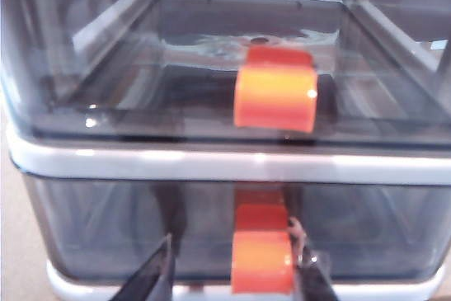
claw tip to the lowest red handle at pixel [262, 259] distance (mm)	7
